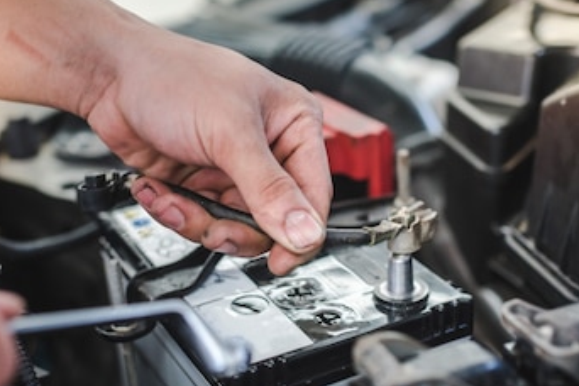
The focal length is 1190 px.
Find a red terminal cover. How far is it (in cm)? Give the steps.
Location: (358, 146)
Edges: (317, 92), (391, 193)
Size in pixels = √((391 - 317)² + (193 - 92)²) = 125 px
Real size ≈ 6.5 cm
Distance from the camera = focal length × real size / size in pixels = 1190 × 6.5 / 125 = 61.9 cm
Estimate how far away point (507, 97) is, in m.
0.667
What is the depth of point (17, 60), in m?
0.572
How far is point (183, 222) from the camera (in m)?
0.554
